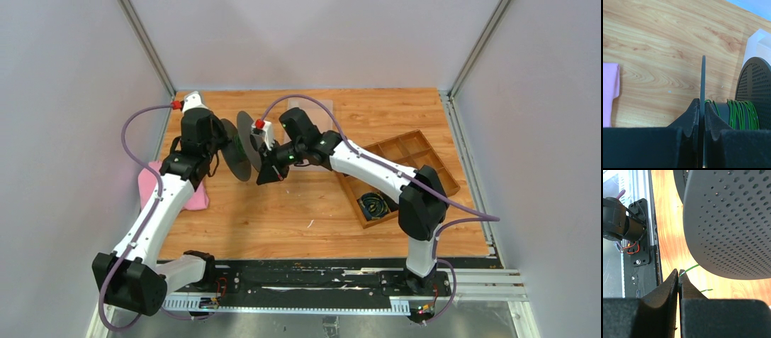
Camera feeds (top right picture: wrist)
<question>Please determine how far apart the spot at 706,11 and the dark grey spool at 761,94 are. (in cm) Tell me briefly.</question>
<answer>They're about 39.6 cm apart.</answer>
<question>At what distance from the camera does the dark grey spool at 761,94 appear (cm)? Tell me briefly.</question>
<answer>Close to 14.8 cm.</answer>
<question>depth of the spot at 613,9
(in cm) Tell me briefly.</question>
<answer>Its depth is about 40.3 cm.</answer>
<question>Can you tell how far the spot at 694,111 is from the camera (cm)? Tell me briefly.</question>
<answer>Somewhere near 11.0 cm.</answer>
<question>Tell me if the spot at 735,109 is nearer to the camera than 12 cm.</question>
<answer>No.</answer>
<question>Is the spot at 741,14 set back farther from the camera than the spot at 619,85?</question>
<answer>Yes.</answer>
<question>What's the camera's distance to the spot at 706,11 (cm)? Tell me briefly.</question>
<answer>It's about 46.6 cm away.</answer>
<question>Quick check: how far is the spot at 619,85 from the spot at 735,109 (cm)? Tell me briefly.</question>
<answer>Somewhere around 29.0 cm.</answer>
